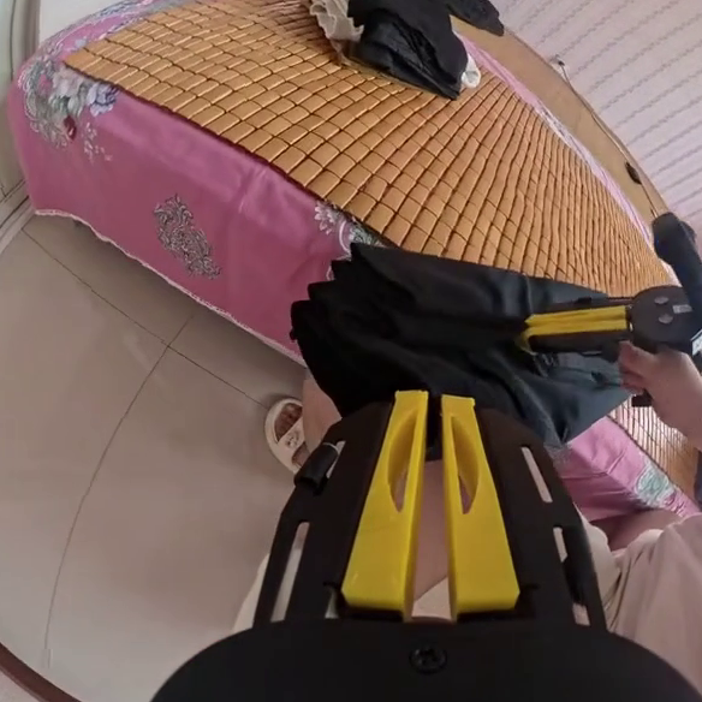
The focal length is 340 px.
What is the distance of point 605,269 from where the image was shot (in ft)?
2.117

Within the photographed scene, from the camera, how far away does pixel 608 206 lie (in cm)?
81.3

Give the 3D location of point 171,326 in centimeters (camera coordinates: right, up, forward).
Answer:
(-44.5, 6.8, 79.5)

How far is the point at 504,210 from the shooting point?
512 mm

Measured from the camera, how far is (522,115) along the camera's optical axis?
0.749 meters

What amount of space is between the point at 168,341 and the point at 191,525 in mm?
418

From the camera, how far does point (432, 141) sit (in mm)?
495

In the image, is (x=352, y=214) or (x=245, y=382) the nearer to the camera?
(x=352, y=214)

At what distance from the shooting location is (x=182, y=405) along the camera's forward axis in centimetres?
74.5

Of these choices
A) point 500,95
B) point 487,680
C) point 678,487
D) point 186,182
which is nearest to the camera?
point 487,680

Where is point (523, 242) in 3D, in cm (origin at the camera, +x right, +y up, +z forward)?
(28.0, 19.3, 50.8)

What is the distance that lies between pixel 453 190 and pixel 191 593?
3.053 ft

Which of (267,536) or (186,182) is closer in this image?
(186,182)

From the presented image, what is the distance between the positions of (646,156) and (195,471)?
2757 mm

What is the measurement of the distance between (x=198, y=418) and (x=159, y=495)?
0.195m

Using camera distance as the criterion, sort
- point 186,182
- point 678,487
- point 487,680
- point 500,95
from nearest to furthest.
point 487,680
point 186,182
point 678,487
point 500,95

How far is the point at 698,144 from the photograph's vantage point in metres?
1.110

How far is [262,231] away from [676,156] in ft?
8.287

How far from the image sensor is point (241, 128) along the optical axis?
36.3 cm

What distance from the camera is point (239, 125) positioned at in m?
0.364

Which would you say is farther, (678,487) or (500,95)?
(500,95)

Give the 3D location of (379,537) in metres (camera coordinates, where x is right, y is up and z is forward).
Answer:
(0.005, -0.041, 0.068)

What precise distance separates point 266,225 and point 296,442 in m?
0.502
